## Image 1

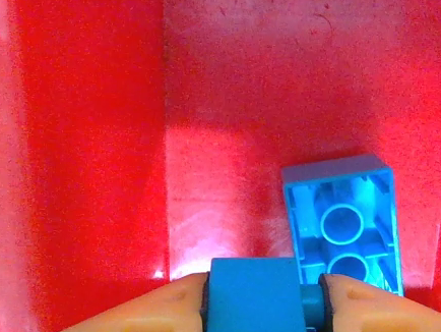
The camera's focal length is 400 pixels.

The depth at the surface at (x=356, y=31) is 12.2 centimetres.
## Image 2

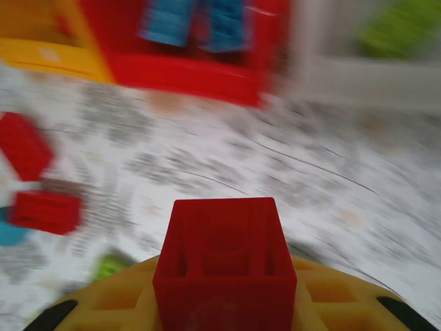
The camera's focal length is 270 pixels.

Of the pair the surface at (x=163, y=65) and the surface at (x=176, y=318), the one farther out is the surface at (x=163, y=65).
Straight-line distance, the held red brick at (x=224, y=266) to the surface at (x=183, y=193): 15.9 centimetres.
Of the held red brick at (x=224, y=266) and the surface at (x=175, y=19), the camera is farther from the surface at (x=175, y=19).
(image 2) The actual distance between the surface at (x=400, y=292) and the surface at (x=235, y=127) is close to 16.6 centimetres.
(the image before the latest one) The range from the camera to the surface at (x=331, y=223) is 11.8 centimetres.
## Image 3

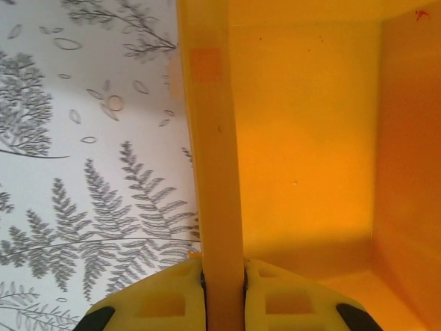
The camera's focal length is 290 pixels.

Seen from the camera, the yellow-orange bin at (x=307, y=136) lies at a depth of 15.3 centimetres.
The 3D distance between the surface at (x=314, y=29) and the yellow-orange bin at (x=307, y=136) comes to 5.2 centimetres.
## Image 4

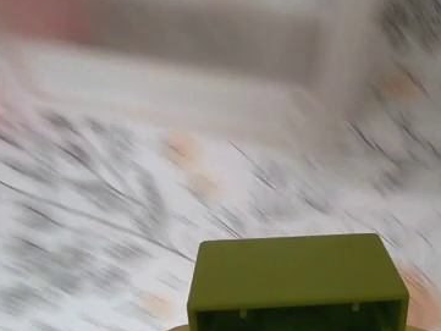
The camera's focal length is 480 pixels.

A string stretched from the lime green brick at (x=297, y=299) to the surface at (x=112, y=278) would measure 15.3 centimetres.
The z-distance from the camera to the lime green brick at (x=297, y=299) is 6.7 centimetres.
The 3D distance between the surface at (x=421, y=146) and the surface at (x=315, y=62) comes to 5.2 centimetres.
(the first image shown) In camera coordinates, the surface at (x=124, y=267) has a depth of 11.0 centimetres.
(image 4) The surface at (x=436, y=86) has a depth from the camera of 17.5 centimetres.
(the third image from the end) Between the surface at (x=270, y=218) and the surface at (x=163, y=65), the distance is 14.3 centimetres.
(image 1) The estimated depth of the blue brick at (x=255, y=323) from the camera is 7.1 centimetres.
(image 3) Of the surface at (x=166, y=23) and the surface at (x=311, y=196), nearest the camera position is the surface at (x=166, y=23).
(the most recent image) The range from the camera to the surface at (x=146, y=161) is 20.1 centimetres.
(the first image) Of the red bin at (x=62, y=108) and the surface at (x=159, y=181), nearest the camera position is the red bin at (x=62, y=108).
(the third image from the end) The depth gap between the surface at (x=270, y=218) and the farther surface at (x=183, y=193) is 15.0 centimetres.
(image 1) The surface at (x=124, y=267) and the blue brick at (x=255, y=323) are 5.0 centimetres apart.
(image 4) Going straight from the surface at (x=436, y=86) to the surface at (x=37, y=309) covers 18.9 centimetres.
